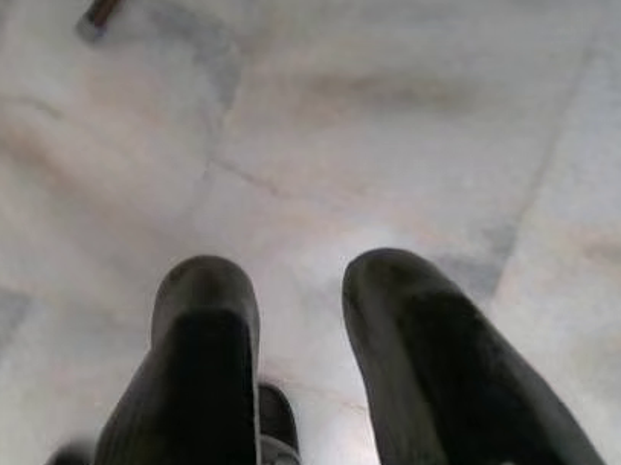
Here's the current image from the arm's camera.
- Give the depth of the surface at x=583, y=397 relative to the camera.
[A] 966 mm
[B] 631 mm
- [B] 631 mm
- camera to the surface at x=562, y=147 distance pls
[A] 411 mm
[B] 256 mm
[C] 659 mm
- [C] 659 mm
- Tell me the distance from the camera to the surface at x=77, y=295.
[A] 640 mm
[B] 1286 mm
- [A] 640 mm
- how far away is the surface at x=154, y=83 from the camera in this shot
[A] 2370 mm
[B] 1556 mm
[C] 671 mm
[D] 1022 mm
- [C] 671 mm
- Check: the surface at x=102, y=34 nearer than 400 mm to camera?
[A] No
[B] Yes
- [A] No
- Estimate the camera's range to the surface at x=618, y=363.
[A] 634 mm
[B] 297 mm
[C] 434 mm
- [A] 634 mm
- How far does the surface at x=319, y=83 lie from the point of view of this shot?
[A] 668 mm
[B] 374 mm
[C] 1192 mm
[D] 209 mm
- [A] 668 mm
